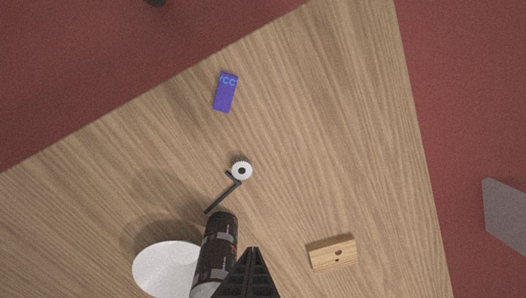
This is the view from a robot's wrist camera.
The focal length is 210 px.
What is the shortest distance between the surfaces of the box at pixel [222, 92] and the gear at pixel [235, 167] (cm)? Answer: 7 centimeters
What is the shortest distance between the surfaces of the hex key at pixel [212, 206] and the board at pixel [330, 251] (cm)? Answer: 19 centimeters
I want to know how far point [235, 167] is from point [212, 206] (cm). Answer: 9 centimeters
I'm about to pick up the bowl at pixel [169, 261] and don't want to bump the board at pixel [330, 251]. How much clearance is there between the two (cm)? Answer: 16 centimeters
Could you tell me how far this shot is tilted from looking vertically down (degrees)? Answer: 22 degrees
